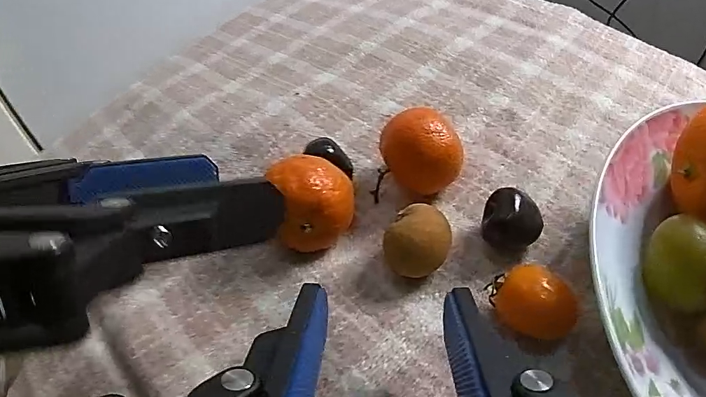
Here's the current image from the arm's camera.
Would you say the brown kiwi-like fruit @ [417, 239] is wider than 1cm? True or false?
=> True
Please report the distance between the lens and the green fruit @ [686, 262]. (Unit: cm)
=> Close to 11.0cm.
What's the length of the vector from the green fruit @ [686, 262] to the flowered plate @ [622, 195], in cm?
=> Estimated: 3.9cm.
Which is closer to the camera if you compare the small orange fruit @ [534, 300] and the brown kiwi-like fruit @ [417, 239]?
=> It's the small orange fruit.
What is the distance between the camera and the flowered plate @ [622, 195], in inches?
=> Approximately 5.6in.
